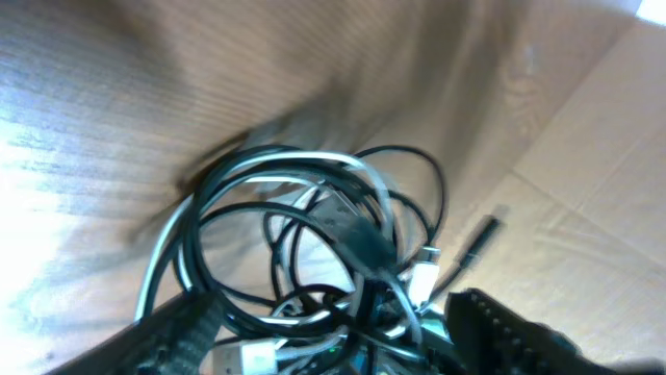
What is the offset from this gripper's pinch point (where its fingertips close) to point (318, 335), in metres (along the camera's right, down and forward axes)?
(-0.006, 0.033, 0.056)

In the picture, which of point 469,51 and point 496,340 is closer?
point 496,340

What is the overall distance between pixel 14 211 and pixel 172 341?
0.084 metres

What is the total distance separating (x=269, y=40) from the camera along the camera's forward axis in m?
0.134

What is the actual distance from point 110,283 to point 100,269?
0.014 metres

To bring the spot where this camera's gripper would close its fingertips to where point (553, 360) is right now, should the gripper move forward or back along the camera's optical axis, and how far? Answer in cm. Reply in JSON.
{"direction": "back", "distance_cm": 3.7}

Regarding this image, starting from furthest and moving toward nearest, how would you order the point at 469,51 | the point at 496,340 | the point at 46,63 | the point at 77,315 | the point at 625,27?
the point at 625,27
the point at 469,51
the point at 77,315
the point at 46,63
the point at 496,340

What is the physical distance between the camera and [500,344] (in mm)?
69

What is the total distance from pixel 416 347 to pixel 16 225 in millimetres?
161

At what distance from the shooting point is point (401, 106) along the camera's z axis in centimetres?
24.4

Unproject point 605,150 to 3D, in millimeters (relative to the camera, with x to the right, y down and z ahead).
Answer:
(594, -83, 736)

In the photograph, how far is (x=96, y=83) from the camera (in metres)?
0.101

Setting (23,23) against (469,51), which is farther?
(469,51)

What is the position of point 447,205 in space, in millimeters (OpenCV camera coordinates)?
(197, 31, 591)

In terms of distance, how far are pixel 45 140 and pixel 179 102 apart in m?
0.042

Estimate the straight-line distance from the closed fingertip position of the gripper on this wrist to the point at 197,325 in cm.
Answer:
3.5

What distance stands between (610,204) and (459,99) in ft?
2.127

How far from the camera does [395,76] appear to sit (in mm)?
215

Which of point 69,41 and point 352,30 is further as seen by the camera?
point 352,30

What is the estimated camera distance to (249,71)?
0.137 meters

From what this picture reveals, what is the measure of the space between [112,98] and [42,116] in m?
0.019

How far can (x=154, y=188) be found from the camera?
14.0cm

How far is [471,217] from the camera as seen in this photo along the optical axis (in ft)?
2.906

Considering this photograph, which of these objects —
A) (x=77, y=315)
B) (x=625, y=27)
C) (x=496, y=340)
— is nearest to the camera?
(x=496, y=340)

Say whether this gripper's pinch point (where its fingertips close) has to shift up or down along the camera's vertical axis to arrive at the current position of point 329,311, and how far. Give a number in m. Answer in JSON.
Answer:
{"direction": "down", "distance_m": 0.025}

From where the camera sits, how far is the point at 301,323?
156mm

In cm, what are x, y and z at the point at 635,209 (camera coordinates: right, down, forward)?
(63.4, 4.6, 70.7)
